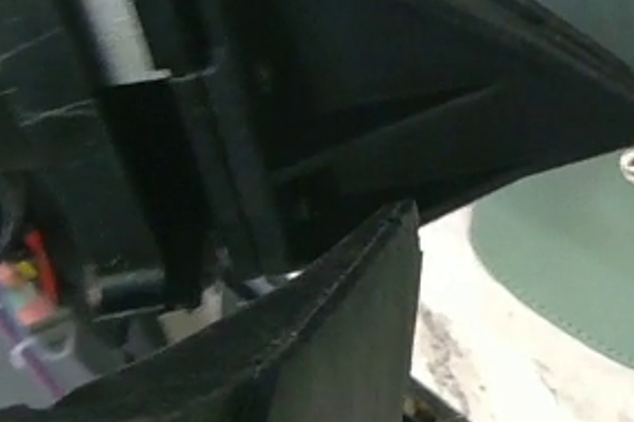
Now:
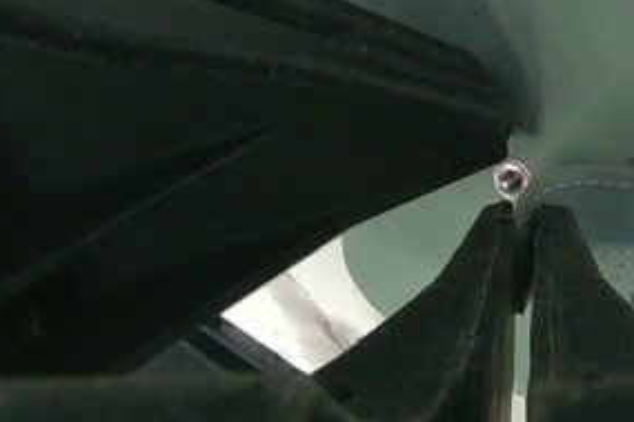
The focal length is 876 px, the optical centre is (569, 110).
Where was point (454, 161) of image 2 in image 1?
[606, 136]
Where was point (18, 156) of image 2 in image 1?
[329, 73]
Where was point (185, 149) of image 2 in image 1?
[432, 89]
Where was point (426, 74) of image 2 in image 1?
[596, 64]
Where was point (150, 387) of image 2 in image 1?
on the gripper
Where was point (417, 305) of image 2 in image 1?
on the gripper
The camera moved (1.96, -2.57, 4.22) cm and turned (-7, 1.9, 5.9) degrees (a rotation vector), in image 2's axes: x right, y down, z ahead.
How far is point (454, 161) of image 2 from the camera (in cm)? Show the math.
In image 1: (606, 136)
Lens distortion: small
Corrected for the turn = (606, 136) rotated by (7, -1.9, -5.9) degrees = (574, 26)
Shift in y = 26 - 161 = -135 px
Pixels from centre = 26 - 110 = -84 px
Depth = (focal length × move down - pixels from centre × move ahead) / shift = (876 × (-2.57) - (-84) × 4.22) / (-135) = (-2251.32 - (-354.48)) / (-135) = -1896.84 / (-135) = 14.1 cm
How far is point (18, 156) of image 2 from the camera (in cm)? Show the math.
In image 1: (329, 73)
Lens distortion: too large to triangulate
Depth ≈ 10.5 cm
